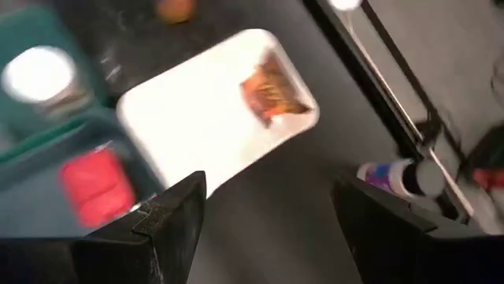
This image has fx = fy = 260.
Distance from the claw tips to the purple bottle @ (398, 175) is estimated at 29.4 cm.
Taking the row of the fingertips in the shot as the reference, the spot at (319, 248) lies below it.
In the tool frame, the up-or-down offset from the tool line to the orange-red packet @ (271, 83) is 1.5 cm up.
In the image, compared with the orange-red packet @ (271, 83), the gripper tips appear lower.
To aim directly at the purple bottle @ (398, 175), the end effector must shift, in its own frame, down.
